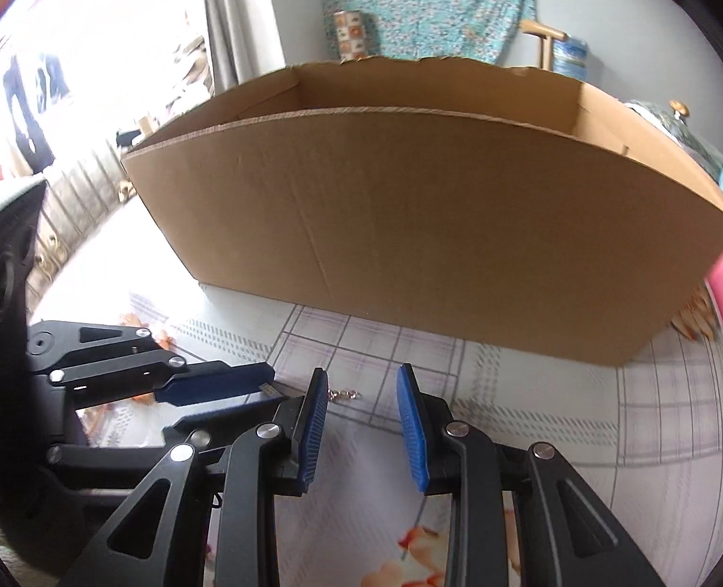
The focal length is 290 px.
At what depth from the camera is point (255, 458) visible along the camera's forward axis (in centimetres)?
6.4

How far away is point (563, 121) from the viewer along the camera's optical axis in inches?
7.38

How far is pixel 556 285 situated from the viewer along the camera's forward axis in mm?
91

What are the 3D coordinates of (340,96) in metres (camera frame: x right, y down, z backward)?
(-0.021, -0.201, -0.249)

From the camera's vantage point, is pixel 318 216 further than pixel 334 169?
Yes

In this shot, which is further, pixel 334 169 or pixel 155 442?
pixel 155 442

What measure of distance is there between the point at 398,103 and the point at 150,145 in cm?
21.9

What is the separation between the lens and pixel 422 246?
101mm

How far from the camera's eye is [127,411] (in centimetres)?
13.5

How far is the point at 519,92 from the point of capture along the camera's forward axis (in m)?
0.187

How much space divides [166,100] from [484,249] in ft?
6.888

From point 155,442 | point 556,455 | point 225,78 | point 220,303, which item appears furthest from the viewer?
point 225,78

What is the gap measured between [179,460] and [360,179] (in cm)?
9.9

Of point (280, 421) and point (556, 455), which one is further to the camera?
point (280, 421)

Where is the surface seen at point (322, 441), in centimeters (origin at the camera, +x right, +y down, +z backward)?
(-1.8, 6.7, -12.1)

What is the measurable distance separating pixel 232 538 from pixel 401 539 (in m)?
0.084

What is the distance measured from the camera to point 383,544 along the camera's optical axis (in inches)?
3.44

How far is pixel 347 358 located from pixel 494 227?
9.6 cm

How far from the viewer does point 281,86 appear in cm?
22.7

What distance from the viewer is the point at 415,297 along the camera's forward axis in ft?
0.417

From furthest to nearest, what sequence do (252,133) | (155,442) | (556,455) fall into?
(155,442) > (252,133) > (556,455)

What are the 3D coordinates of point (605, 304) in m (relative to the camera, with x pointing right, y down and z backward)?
(0.098, 0.003, -0.087)

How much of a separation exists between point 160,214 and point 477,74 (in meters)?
0.272
